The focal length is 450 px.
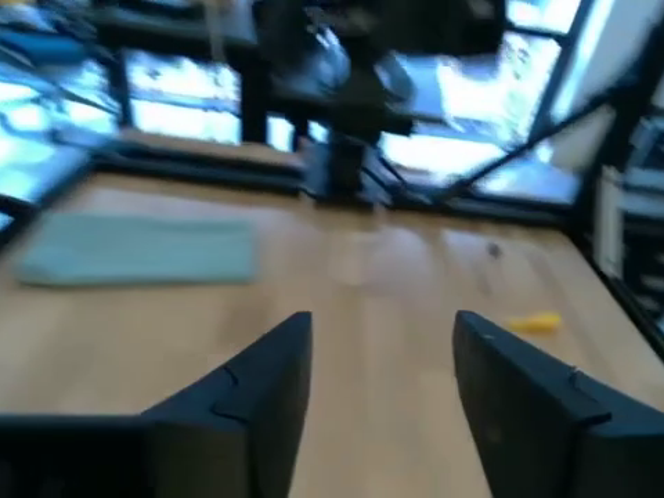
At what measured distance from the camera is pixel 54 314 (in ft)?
1.376

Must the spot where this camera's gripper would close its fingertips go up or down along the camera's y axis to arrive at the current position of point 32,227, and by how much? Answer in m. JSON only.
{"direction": "up", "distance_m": 0.044}

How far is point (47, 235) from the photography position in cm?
48.4

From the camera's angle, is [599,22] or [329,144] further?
[599,22]

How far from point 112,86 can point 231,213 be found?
1.840m

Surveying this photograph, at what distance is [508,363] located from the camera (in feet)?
0.246

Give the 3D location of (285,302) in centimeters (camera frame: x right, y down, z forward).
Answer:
(-4.9, 5.6, 47.6)

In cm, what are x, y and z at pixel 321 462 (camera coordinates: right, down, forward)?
(-0.8, 16.0, 33.2)

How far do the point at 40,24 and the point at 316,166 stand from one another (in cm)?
148.1

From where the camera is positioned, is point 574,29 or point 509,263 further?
point 574,29

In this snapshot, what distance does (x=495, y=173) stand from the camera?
64.5cm

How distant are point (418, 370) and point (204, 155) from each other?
480 mm

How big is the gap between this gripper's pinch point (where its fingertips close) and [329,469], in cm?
26.2

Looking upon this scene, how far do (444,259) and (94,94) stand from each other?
3117 millimetres

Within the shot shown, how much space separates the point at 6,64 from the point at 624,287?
3.309m

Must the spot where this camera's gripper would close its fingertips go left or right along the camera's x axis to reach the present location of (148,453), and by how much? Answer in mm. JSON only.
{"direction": "left", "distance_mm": 27}

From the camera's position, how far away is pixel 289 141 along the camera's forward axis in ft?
3.195

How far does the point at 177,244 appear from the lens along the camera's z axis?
523mm

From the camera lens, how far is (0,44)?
2.614m

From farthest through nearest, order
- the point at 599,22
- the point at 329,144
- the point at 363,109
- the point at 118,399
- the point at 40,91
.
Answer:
1. the point at 40,91
2. the point at 599,22
3. the point at 329,144
4. the point at 363,109
5. the point at 118,399

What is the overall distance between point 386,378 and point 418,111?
0.627 meters

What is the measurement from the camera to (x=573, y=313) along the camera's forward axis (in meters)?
0.526

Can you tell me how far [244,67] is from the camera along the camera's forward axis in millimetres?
889

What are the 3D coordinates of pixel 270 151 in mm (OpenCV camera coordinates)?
(-106, -169, 781)

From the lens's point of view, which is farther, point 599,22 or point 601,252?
point 599,22

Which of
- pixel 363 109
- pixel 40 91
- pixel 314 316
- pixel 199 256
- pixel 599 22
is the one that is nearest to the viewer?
pixel 314 316

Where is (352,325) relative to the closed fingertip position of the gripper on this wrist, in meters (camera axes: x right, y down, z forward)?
(0.008, 0.059, 0.350)
